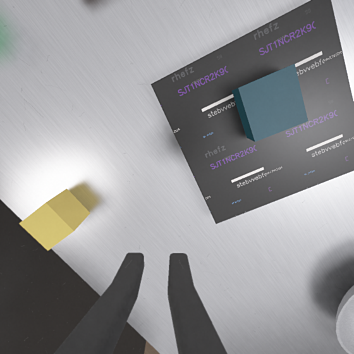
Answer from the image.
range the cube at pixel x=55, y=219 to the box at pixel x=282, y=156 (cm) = 23.7
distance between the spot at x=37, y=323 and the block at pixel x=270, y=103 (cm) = 54.2
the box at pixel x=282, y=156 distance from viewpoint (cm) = 21.2
